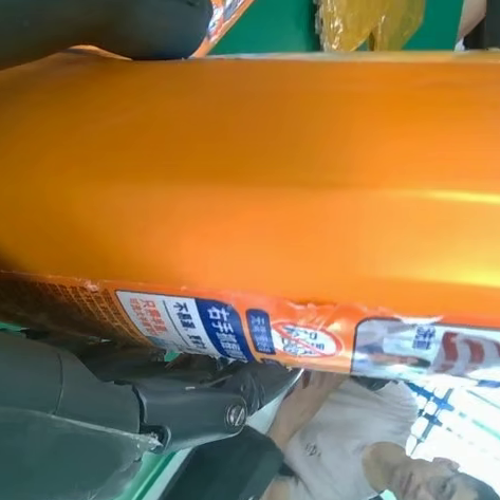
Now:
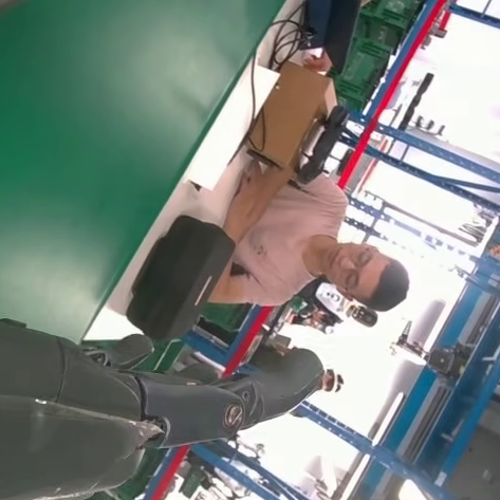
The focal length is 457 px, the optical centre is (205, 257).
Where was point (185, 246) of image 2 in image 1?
[224, 464]
